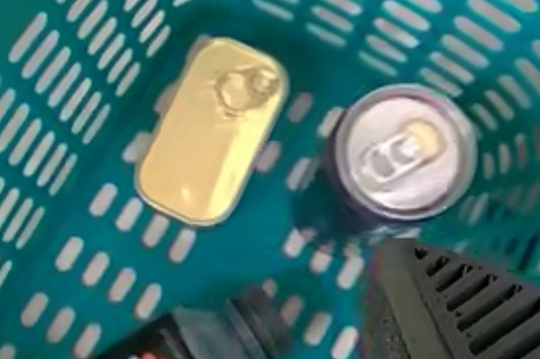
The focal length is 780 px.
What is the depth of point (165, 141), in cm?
41.2
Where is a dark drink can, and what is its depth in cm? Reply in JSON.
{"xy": [398, 157], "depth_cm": 30.7}
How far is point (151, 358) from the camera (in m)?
0.38
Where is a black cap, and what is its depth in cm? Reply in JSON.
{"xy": [257, 314], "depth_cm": 39.4}
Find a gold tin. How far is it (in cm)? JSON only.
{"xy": [195, 167], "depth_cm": 41.0}
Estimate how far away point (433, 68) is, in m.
0.41
